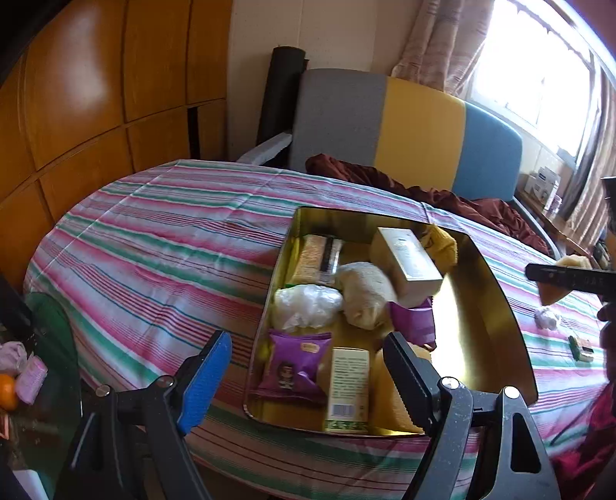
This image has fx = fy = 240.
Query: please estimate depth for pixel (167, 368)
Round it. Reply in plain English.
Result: The depth of pixel (167, 368) is 7 inches.
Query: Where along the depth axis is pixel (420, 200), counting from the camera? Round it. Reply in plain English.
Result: The depth of pixel (420, 200) is 20 inches.
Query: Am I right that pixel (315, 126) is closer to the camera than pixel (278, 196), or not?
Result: No
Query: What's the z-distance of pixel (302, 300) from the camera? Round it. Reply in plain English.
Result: Pixel (302, 300) has a depth from the camera of 9 inches.
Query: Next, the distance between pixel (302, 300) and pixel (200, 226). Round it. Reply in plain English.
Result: The actual distance between pixel (302, 300) and pixel (200, 226) is close to 9 inches.
